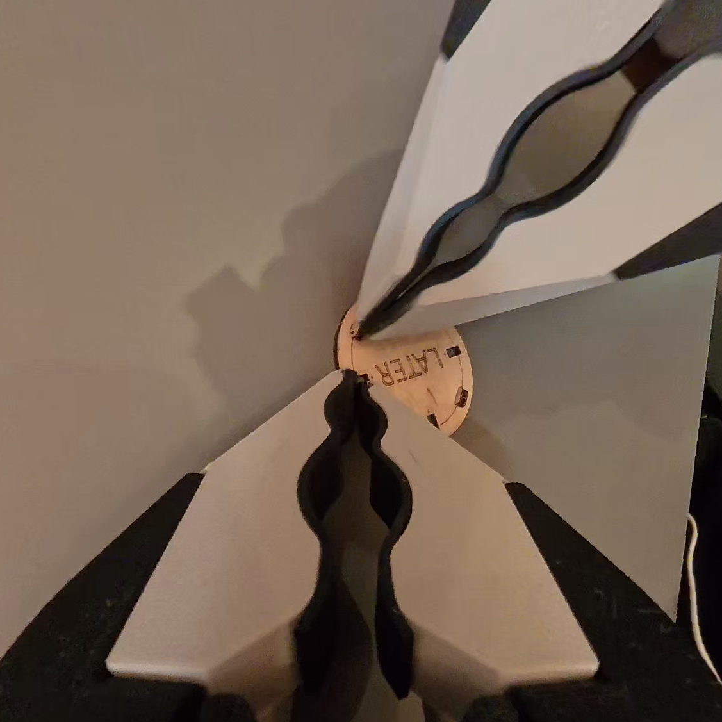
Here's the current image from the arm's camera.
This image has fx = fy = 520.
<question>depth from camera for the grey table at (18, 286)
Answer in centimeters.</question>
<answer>I'd estimate 12.1 centimeters.</answer>
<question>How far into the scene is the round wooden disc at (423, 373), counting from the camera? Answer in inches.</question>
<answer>Maybe 6.7 inches.</answer>
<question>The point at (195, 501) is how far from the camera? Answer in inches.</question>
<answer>It's about 3.5 inches away.</answer>
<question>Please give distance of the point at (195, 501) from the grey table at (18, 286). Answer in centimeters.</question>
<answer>Straight line: 7.1 centimeters.</answer>
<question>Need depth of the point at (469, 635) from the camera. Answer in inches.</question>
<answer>Roughly 2.5 inches.</answer>
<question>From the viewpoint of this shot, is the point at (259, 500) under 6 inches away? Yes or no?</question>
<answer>yes</answer>
